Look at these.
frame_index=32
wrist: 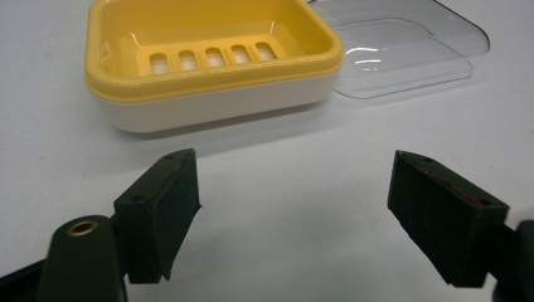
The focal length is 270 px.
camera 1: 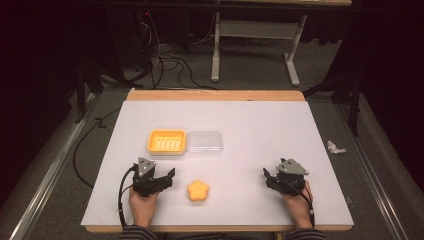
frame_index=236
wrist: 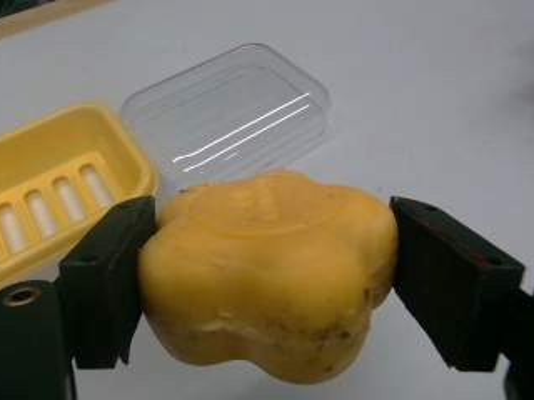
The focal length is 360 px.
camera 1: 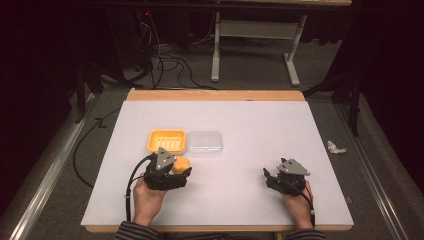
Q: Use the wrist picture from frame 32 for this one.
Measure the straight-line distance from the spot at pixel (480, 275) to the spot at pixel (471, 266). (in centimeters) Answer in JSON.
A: {"answer_cm": 0.5}
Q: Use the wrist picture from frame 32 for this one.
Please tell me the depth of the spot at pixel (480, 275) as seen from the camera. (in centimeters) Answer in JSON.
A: {"answer_cm": 7.6}
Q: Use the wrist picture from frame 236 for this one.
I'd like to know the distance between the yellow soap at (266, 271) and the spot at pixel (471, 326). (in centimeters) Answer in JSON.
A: {"answer_cm": 4.1}
